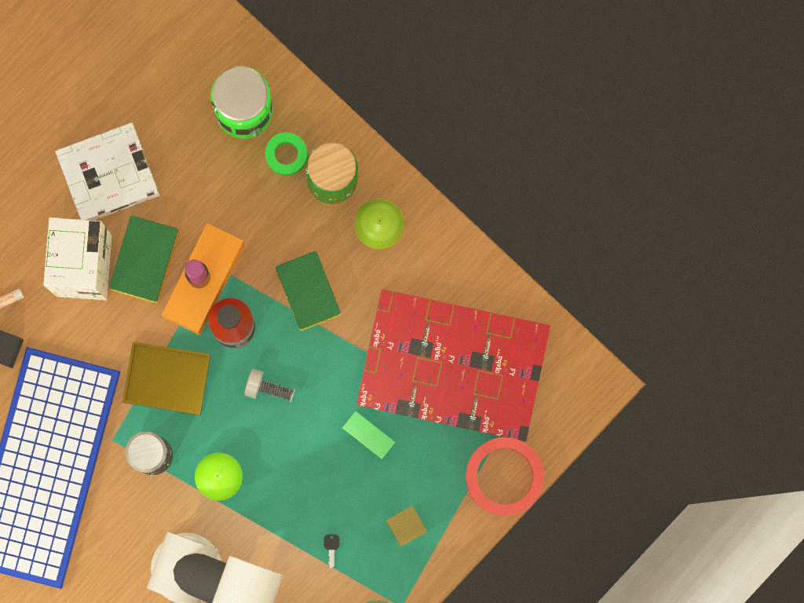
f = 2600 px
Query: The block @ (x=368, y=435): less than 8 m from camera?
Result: Yes.
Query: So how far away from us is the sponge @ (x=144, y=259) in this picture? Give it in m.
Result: Roughly 3.50 m.
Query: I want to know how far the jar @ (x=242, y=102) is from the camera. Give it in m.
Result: Roughly 3.41 m.
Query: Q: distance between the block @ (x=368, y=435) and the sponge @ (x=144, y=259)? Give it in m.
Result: Roughly 0.38 m.
